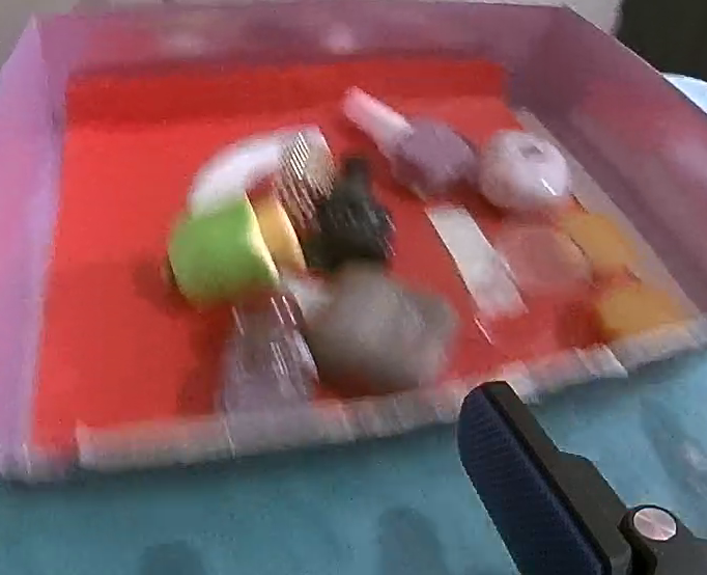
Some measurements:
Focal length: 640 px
**Question:** Tell me the distance between the camera and the spot at [208, 278]. (Unit: meters)
**Answer:** approx. 0.223 meters

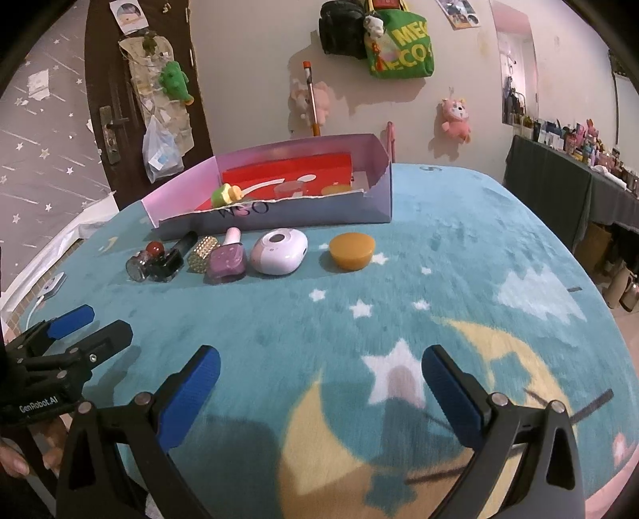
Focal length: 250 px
**Question:** Tell me the distance between the camera and the spot at [144, 177]. (Unit: meters)
**Answer:** approx. 0.811 meters

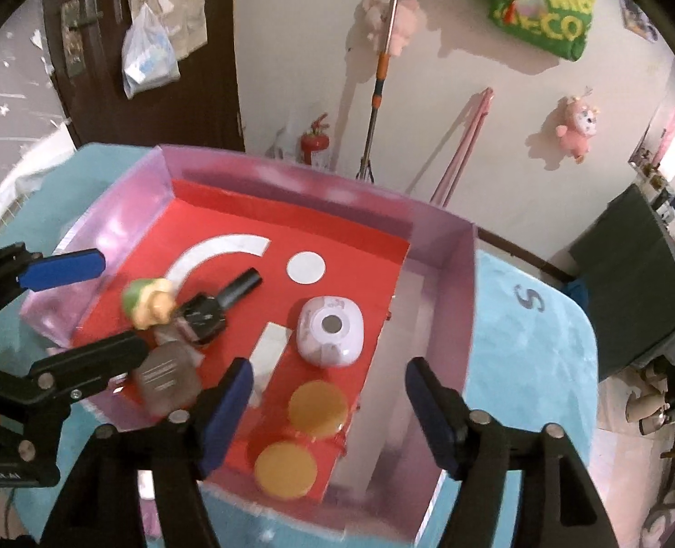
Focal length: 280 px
**Question:** Tell me the distance between the camera and the spot at [483, 214]. (Unit: meters)
**Answer:** approx. 1.189 meters

